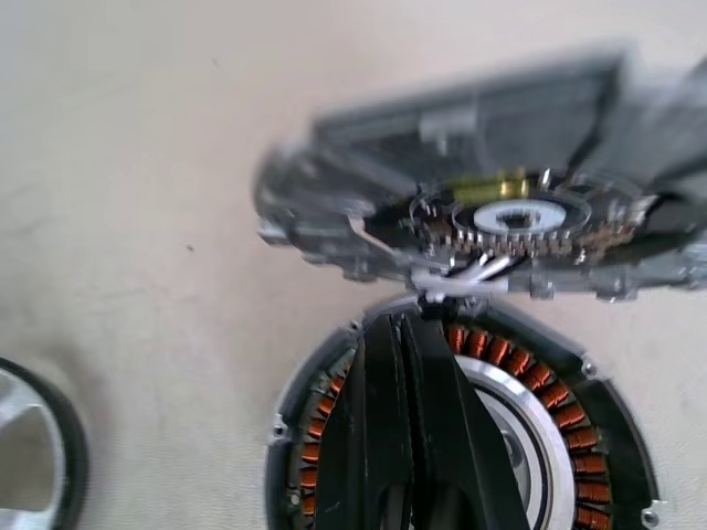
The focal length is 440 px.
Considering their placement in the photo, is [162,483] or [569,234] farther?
[162,483]

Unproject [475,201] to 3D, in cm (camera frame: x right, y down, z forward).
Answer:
(2.0, -1.0, 6.9)

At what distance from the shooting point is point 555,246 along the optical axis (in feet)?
0.282

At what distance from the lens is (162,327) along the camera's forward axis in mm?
153

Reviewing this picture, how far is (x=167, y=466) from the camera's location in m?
0.133

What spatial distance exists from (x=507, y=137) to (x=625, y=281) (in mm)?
66

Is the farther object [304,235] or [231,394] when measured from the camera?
[231,394]

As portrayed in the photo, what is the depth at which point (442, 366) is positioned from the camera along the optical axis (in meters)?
0.074

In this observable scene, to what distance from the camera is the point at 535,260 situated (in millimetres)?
94

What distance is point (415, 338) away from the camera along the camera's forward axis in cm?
8.1

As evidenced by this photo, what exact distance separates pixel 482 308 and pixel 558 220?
0.158 ft

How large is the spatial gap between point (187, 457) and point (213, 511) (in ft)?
0.059

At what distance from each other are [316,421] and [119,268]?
102mm

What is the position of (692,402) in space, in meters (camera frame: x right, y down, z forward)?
(0.101, 0.041, 0.125)

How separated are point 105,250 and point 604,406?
17.7 centimetres

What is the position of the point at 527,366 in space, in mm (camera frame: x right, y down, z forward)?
(48, 27, 115)

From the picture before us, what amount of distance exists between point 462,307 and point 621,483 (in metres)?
0.055

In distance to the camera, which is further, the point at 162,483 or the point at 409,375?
the point at 162,483

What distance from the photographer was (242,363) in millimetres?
146

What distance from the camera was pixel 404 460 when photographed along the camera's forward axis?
0.194 ft

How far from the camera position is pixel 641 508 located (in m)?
0.097
